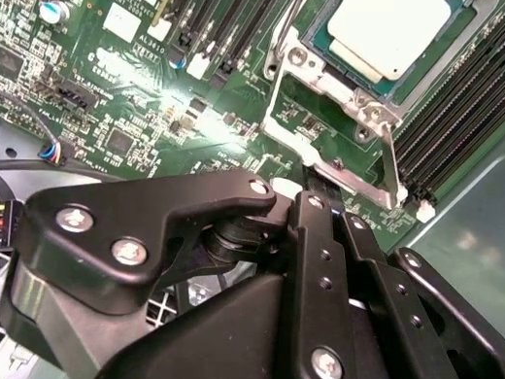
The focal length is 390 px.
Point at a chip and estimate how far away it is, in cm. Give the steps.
Pixel: (120, 142)
Edges: (109, 137), (129, 148)
Apparent size = √((129 − 109)² + (148 − 137)²) = 23 px
Real size ≈ 1.1 cm
Depth = focal length × real size / apparent size = 390 × 1.1 / 23 = 18.7 cm
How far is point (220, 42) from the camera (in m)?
0.170
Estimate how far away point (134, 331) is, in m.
0.069
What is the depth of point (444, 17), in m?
0.165
